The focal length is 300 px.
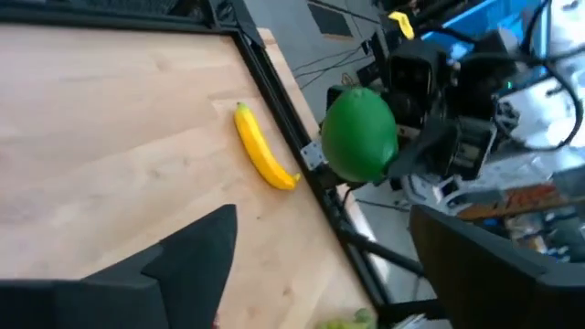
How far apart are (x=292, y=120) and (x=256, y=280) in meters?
0.36

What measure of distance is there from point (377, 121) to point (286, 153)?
40.6cm

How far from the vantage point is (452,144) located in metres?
0.27

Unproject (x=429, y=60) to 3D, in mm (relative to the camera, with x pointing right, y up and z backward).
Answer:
(127, 101, -278)

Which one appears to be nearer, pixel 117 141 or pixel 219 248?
pixel 219 248

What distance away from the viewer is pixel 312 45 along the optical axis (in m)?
3.30

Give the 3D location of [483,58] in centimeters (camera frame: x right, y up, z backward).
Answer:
(19.4, 11.3, -30.2)

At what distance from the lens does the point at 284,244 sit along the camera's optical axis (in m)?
0.53

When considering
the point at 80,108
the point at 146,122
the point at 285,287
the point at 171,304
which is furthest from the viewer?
the point at 285,287

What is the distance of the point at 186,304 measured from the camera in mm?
69

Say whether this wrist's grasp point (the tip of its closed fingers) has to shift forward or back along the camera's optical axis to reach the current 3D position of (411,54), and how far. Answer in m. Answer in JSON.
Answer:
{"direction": "forward", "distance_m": 0.179}

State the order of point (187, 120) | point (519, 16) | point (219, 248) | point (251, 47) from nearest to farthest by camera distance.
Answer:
point (219, 248) < point (187, 120) < point (251, 47) < point (519, 16)

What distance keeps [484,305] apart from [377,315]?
2.398 feet

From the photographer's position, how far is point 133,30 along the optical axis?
0.42 metres

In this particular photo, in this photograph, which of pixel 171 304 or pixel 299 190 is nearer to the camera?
pixel 171 304

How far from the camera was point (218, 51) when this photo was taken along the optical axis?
22.15 inches

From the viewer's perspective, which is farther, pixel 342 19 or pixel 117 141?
pixel 342 19

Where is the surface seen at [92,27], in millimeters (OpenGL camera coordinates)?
(-257, 177, -372)

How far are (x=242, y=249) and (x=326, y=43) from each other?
3.70 meters

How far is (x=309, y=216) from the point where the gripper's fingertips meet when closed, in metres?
0.52

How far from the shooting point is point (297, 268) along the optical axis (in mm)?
536

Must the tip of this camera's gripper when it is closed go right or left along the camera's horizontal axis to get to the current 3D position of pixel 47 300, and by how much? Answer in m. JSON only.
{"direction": "left", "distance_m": 0.040}

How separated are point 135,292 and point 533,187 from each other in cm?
510.1

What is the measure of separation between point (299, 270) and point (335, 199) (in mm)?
209

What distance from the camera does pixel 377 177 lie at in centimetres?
25.4

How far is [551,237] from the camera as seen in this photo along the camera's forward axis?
4.24 m

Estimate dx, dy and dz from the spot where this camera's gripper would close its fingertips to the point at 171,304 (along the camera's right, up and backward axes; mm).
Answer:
(-36, -10, 47)
